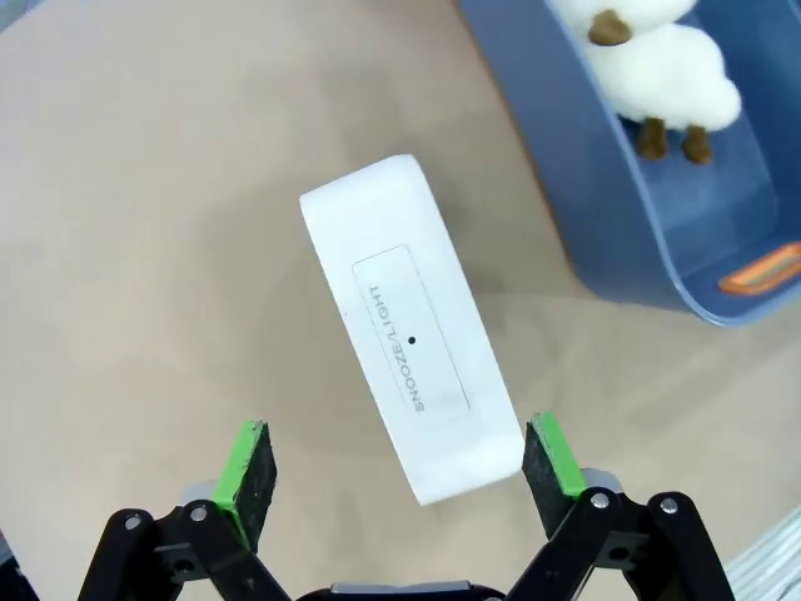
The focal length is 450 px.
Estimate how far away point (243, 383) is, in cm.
22.6
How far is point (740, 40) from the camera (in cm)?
20.9
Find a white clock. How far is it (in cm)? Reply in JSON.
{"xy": [407, 363], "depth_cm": 15.9}
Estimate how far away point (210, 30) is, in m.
0.224
